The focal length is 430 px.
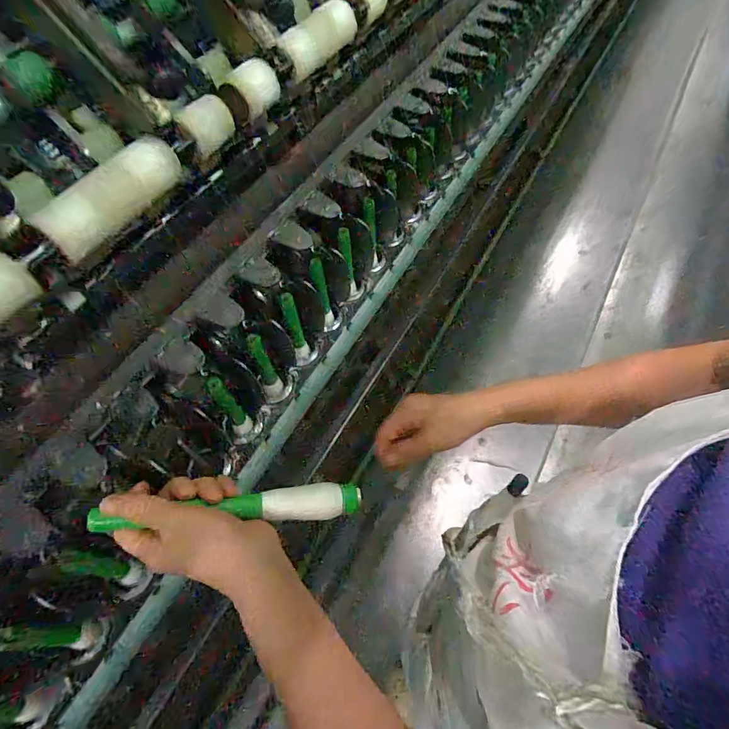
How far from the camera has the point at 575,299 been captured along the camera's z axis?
5.282 feet

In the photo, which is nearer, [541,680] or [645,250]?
[541,680]

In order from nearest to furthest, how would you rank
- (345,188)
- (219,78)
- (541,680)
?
1. (541,680)
2. (219,78)
3. (345,188)

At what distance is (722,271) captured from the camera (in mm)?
1644

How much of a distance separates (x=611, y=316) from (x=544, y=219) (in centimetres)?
50.8

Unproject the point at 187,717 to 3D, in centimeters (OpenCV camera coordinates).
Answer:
(-16.9, 33.6, 40.6)

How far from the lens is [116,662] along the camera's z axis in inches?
17.41

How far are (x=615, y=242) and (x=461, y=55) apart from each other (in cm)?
137.7

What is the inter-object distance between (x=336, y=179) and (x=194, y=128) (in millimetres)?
273

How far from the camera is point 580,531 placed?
0.226 meters

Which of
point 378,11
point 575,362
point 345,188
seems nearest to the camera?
point 378,11

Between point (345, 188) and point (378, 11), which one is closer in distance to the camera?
point (378, 11)

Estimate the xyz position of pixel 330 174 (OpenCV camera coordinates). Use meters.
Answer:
(-0.047, -0.263, 0.589)

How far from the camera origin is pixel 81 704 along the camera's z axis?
418 mm

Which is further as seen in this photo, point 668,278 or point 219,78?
point 668,278

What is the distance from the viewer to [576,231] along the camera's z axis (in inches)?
72.35

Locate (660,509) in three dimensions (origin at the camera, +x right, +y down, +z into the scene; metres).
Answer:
(0.134, 0.066, 0.194)

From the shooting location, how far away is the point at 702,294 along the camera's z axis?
5.431ft

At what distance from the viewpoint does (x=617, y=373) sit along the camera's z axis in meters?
0.385

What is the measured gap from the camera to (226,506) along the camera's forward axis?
1.069 feet

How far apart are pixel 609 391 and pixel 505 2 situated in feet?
3.026

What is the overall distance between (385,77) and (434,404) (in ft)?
1.897

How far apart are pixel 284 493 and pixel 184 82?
396 millimetres
